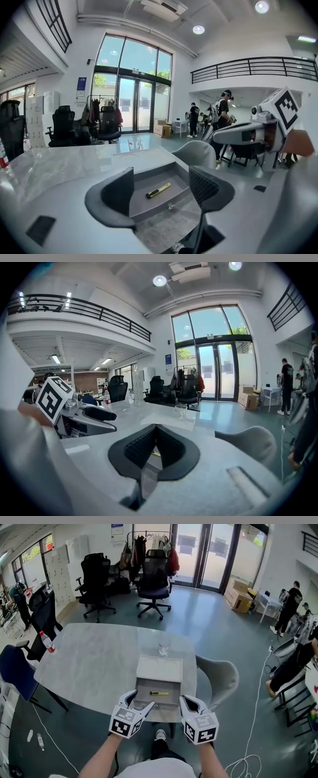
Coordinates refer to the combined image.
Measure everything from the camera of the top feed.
> Depth reading at the spot at pixel (164, 81)? Roughly is fine.
~3.7 m
> Is it the spot at pixel (126, 75) or the knife near (158, 191) that's farther from the camera?
the spot at pixel (126, 75)
> How far is it from the spot at pixel (186, 58) over to the knife near (158, 191)? Roughly is fine.
~5.9 m
> Is the spot at pixel (125, 97) in front of the spot at pixel (188, 76), as seen from the camera? Answer yes or no.
yes
> depth from camera for the spot at pixel (226, 83)
Roughly is fine.
~2.6 m
